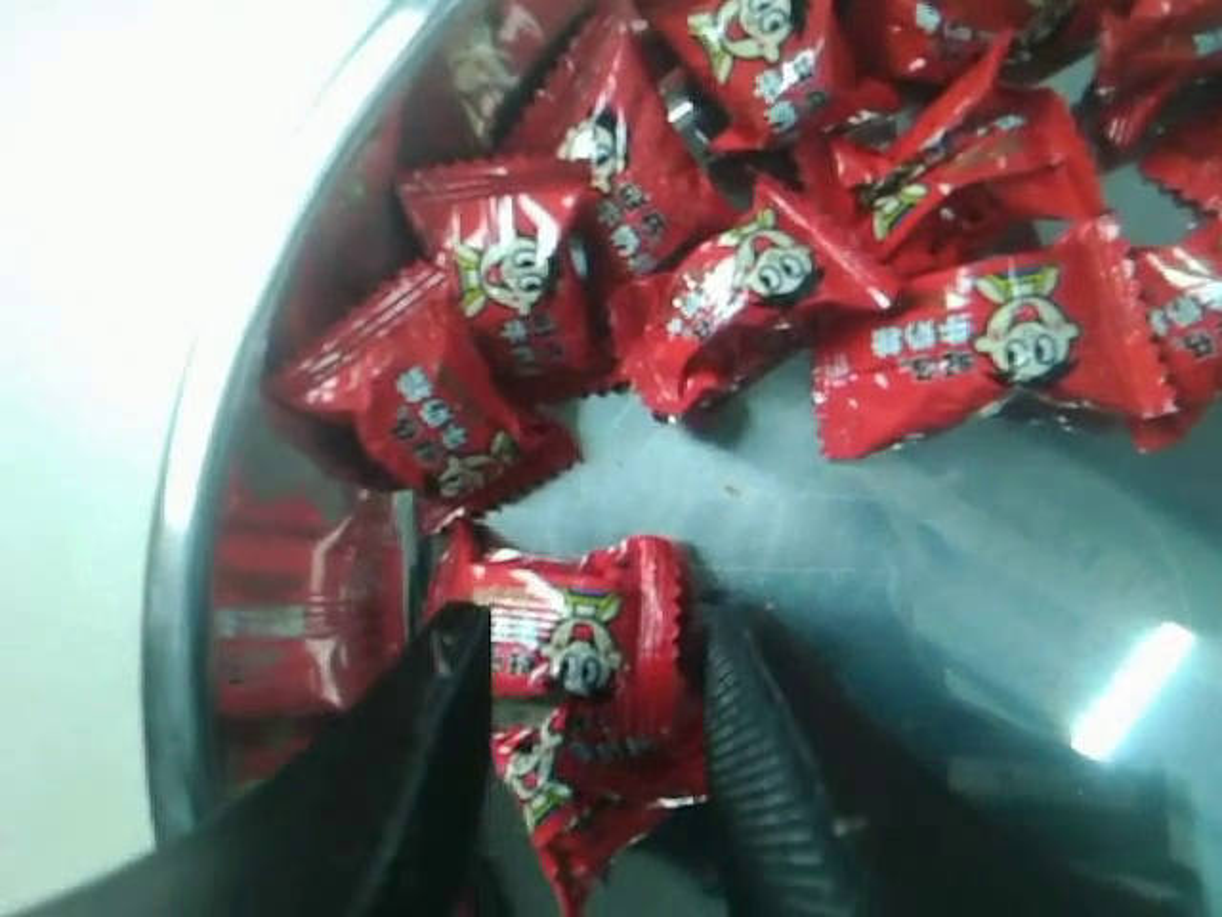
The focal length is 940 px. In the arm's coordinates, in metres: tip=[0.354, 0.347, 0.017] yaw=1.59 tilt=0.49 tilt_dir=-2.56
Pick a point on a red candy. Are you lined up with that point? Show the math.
Red candy: pixel (573, 621)
Going straight down, the gripper lands at: (630, 649)
Offset right in the image ≈ -0.008 m
Offset up in the image ≈ 0.004 m
Image right, in the arm's axes = (cos(yaw), sin(yaw)) = (cos(1.59), sin(1.59)) = (-0.019, 1.000)
Image up, in the arm's axes = (-sin(yaw), cos(yaw)) = (-1.000, -0.019)
Move = offset right * image right + offset up * image up = -0.008 * (-0.019, 1.000) + 0.004 * (-1.000, -0.019) = (-0.004, -0.008) m
Target = tip + move = (0.354, 0.347) + (-0.004, -0.008) = (0.350, 0.339) m
Distance to move = sqrt((-0.004)^2 + (-0.008)^2) = 0.009 m
Lined up (within 0.02 m)? 0.009 < 0.02, so yes
